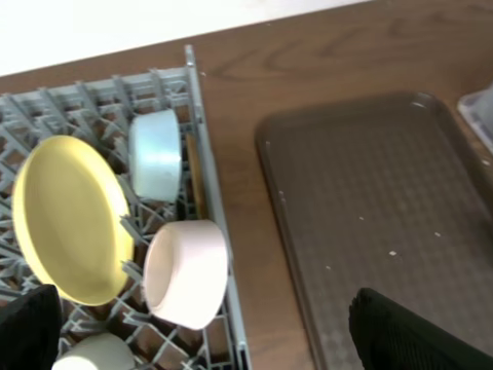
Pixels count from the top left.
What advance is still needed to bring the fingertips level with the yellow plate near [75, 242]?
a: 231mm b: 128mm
a
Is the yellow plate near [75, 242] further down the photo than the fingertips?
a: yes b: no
b
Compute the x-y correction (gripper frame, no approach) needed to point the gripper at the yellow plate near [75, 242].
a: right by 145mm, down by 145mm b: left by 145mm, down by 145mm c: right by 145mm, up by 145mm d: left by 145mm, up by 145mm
b
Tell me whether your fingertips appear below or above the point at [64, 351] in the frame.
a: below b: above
b
